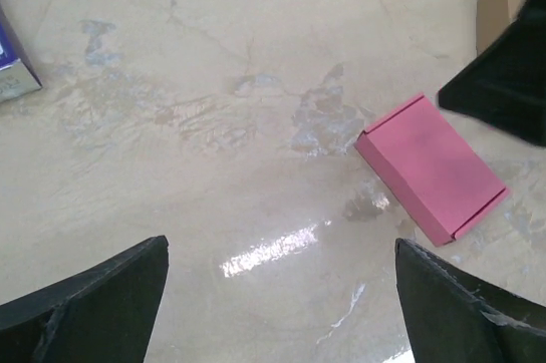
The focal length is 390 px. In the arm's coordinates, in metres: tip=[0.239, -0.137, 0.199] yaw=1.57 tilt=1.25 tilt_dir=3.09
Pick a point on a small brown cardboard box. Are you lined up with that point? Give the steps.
Small brown cardboard box: at (501, 2)
Where the gripper would land, going straight down: (256, 301)
Gap right in the image ≈ 0.258 m
Gap up in the image ≈ 0.319 m
Image right, in the arm's axes = (cos(yaw), sin(yaw)) = (cos(1.57), sin(1.57)) = (0.001, 1.000)
Image up, in the arm's axes = (-sin(yaw), cos(yaw)) = (-1.000, 0.001)
Move = gap right × image right + gap up × image up = 0.258 × (0.001, 1.000) + 0.319 × (-1.000, 0.001) = (-0.319, 0.258) m
New position = tip + move = (0.239, -0.137) + (-0.319, 0.258) = (-0.080, 0.121) m
Distance to move = √((-0.319)² + 0.258²) = 0.410 m
Lined up (within 0.02 m)? 0.410 ≥ 0.02, so no
